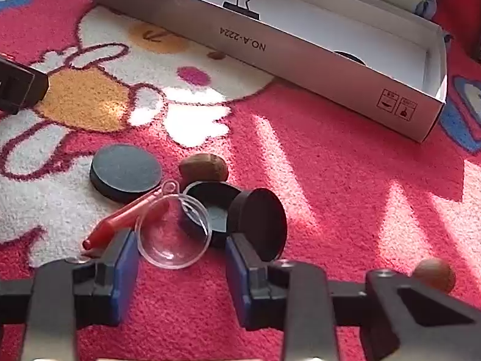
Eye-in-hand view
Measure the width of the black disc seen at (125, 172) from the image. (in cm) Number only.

3.3

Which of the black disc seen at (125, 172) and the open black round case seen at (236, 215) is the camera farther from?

black disc

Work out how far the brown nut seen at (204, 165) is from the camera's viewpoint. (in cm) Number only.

21.0

